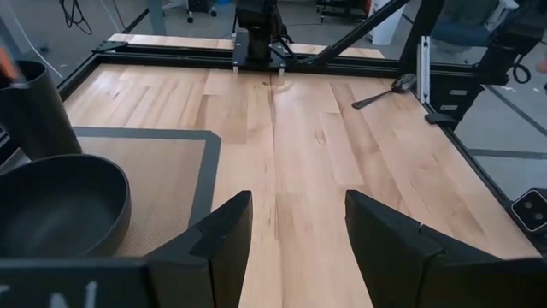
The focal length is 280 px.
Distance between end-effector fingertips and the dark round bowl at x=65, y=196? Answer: Approx. 32.9 centimetres
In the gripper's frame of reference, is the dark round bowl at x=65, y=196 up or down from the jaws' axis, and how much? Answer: Down by 9.6 centimetres
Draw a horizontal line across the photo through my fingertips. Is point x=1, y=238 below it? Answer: Yes
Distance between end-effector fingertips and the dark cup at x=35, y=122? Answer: Approx. 38.8 centimetres
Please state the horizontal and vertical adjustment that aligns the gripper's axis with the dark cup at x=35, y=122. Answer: Left by 30.8 centimetres, down by 2.1 centimetres
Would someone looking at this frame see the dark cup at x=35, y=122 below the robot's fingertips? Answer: No
